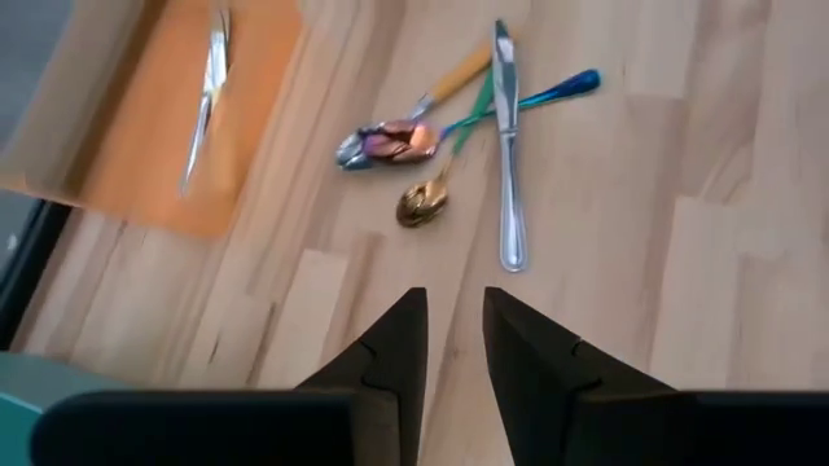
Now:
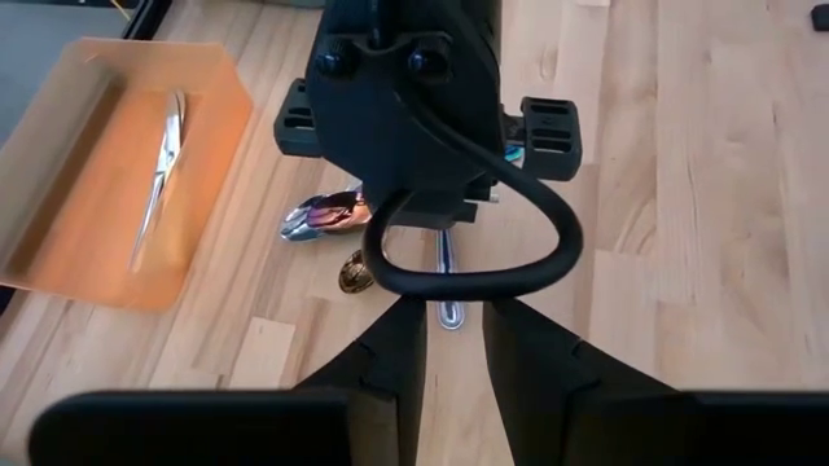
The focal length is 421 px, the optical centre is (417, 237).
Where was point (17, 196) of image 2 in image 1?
[67, 112]
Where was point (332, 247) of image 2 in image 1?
[387, 179]
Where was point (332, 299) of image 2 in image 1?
[387, 234]
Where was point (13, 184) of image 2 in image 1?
[63, 100]
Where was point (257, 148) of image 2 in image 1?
[307, 70]
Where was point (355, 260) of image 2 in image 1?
[416, 193]
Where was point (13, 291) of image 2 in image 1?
[70, 209]
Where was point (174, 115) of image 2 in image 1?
[218, 32]
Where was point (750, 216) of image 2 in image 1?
out of view
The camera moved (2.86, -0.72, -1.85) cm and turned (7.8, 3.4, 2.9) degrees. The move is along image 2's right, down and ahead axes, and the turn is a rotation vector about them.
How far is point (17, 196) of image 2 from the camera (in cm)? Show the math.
In image 1: (67, 112)
Lens distortion: small
With the camera's turn undone = (67, 112) rotated by (-7.8, -3.4, -2.9) degrees = (29, 186)
Parallax in x = 29 − 17 = 12 px
Pixels from centre = 29 − 417 = -388 px
Depth = (focal length × move right − pixels from centre × move ahead) ÷ parallax = (421 × 2.86 − (-388) × (-1.85)) ÷ 12 = (1204.06 − 717.8) ÷ 12 = 486.26 ÷ 12 = 40.5 cm
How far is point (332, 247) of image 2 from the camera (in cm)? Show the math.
In image 1: (387, 179)
Lens distortion: small
With the camera's turn undone = (387, 179) rotated by (-7.8, -3.4, -2.9) degrees = (361, 239)
Parallax in x = 361 − 332 = 29 px
Pixels from centre = 361 − 417 = -56 px
Depth = (focal length × move right − pixels from centre × move ahead) ÷ parallax = (421 × 2.86 − (-56) × (-1.85)) ÷ 29 = (1204.06 − 103.6) ÷ 29 = 1100.46 ÷ 29 = 37.9 cm
